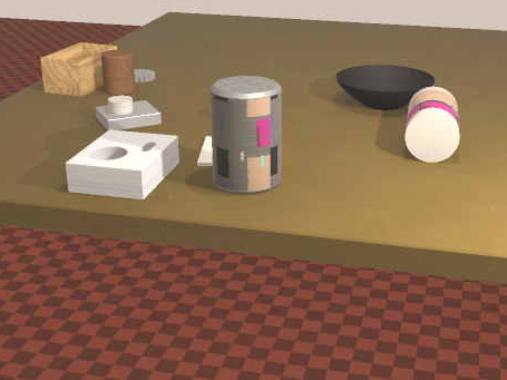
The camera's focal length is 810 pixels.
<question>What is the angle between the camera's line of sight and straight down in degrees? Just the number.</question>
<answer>66</answer>
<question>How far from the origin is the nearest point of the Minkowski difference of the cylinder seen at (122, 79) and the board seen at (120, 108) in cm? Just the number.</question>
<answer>8.2</answer>
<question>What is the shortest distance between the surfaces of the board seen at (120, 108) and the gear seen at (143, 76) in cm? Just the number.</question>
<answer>14.1</answer>
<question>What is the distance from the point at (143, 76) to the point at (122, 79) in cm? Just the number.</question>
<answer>7.6</answer>
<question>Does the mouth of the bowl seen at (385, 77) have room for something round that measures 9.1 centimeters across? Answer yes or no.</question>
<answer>Yes</answer>
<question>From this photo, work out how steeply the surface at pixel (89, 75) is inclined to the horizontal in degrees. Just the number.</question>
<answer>90</answer>
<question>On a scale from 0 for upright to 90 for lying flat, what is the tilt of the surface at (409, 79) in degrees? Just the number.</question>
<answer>44</answer>
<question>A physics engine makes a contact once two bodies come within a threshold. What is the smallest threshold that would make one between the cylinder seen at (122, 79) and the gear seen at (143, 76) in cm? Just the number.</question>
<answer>2.6</answer>
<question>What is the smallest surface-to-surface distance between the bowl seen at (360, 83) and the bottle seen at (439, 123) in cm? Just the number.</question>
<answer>1.7</answer>
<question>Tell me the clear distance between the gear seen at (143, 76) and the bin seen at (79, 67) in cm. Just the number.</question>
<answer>1.1</answer>
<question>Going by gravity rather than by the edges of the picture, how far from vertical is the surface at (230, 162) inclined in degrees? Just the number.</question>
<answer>0</answer>
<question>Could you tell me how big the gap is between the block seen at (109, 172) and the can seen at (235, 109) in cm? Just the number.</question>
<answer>5.4</answer>
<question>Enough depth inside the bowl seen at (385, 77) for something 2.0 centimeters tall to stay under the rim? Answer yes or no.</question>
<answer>Yes</answer>
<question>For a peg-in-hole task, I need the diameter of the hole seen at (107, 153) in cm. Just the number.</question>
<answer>4.2</answer>
